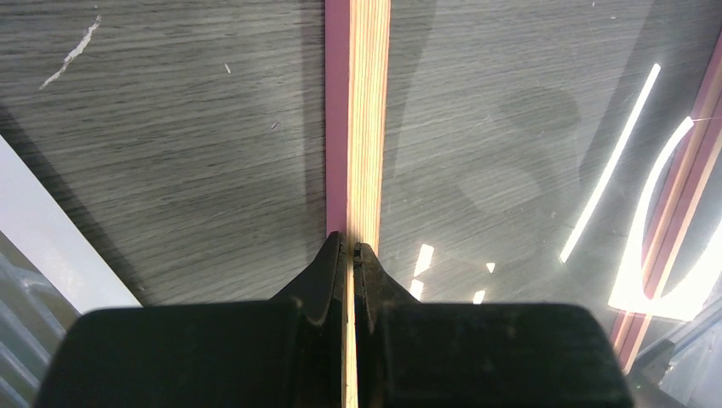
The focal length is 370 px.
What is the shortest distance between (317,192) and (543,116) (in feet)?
0.46

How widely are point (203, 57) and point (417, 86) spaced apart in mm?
87

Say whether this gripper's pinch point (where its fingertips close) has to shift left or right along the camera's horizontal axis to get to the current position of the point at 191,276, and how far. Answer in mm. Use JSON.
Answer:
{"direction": "left", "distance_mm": 63}

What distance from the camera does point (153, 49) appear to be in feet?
0.37

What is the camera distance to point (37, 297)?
0.379ft

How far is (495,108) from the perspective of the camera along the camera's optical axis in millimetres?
188

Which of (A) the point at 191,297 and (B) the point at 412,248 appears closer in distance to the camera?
(A) the point at 191,297

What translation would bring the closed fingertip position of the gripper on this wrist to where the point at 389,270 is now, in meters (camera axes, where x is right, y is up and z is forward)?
(0.018, -0.016, 0.042)

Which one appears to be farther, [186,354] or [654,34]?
[654,34]

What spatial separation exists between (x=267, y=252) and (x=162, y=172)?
52 mm

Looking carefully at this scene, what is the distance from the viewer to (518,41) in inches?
7.08

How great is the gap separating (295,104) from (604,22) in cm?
18.8

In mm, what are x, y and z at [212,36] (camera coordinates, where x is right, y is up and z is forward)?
(-48, 55, 118)

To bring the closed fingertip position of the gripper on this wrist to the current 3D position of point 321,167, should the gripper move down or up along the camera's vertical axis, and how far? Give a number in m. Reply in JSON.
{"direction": "up", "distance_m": 0.034}

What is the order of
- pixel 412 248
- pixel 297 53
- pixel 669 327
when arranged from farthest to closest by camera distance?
pixel 669 327 > pixel 412 248 > pixel 297 53

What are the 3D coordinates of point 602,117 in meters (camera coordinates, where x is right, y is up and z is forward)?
(0.157, 0.056, 0.236)

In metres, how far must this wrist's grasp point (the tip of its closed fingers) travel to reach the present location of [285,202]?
0.03

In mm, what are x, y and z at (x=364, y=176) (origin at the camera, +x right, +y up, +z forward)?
(1, 11, 140)

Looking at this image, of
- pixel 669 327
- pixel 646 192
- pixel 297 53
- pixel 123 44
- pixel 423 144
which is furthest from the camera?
pixel 669 327

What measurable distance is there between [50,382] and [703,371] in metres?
0.89

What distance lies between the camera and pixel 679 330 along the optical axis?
1.618 feet

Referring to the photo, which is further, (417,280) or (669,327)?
(669,327)

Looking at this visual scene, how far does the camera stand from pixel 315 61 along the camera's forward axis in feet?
0.45

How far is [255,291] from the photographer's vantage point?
15.9cm

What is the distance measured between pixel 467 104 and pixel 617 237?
22.5 centimetres

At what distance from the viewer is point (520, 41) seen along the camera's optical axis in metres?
0.18

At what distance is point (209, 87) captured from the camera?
4.84 inches
